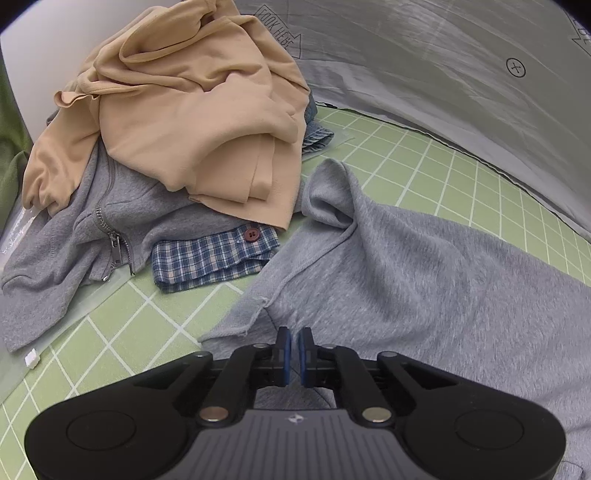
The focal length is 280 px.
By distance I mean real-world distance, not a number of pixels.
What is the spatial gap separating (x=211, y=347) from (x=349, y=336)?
84 millimetres

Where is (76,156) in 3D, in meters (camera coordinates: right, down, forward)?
(-0.245, -0.125, 0.217)

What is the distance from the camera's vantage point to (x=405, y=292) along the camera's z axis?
0.581 ft

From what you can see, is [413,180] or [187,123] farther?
[413,180]

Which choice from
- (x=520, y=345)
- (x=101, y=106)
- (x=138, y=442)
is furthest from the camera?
(x=101, y=106)

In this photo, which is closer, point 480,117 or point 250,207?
point 250,207

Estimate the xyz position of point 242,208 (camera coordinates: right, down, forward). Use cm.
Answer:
(-4.0, -4.6, 20.5)

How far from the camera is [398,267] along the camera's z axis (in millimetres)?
195

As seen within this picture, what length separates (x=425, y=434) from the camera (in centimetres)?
4.8

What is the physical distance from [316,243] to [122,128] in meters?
0.225

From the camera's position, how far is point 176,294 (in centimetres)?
18.7

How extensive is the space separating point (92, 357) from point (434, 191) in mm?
351

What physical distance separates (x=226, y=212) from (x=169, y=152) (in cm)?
6.4

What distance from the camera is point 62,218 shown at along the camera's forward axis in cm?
20.0

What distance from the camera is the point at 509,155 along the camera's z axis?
0.285m

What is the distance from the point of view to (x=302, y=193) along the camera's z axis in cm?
22.5

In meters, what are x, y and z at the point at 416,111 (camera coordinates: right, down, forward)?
(0.181, -0.235, 0.335)

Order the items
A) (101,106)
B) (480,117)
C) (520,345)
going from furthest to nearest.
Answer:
(480,117) > (101,106) > (520,345)

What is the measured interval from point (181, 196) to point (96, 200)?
0.087 meters

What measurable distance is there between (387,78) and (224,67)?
261 mm

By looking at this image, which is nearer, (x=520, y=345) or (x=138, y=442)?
(x=138, y=442)

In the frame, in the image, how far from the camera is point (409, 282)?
0.188m

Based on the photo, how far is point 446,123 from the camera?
32.0 cm
